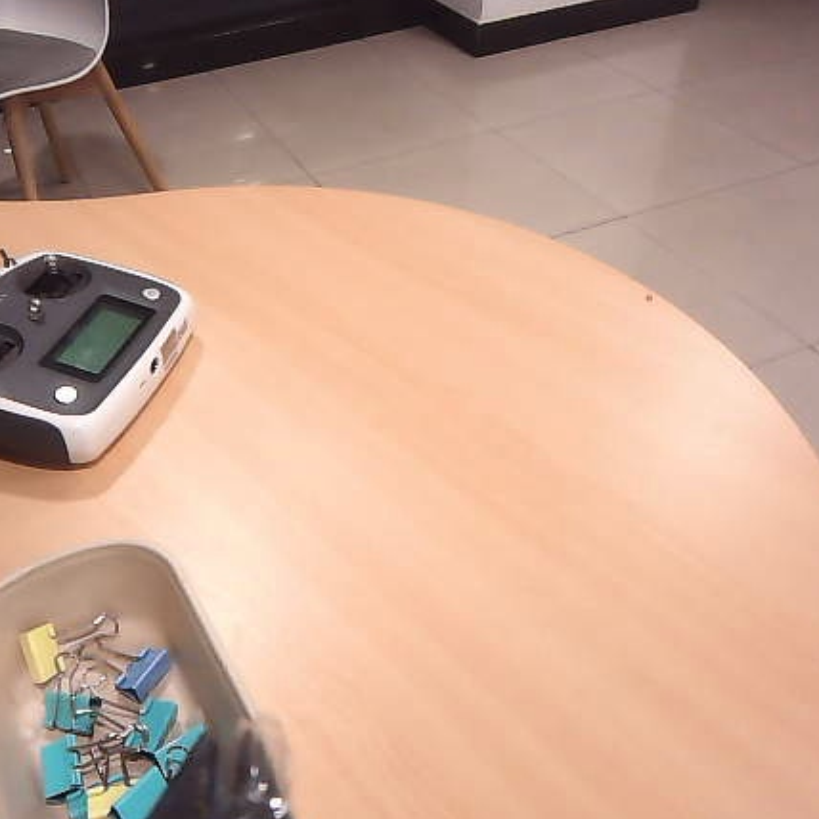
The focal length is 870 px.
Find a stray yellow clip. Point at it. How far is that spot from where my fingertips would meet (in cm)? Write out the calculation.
Where the fingertips would meet: pixel (220, 749), depth ≈ 9.6 cm
Stray yellow clip: pixel (37, 643), depth ≈ 44.1 cm
Ahead = object depth - fingertip depth = 44.1 - 9.6 = 34.5 cm
Right of the fingertips ≈ -12.5 cm
Down from the fingertips ≈ 8.1 cm
Distance = sqrt(ahead^2 + right^2 + down^2) = sqrt(34.5^2 + (-12.5)^2 + 8.1^2) = 37.6 cm
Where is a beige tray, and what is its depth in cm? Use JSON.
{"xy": [127, 580], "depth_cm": 45.4}
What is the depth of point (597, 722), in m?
0.412
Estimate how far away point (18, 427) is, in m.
0.541
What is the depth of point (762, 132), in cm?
258.9
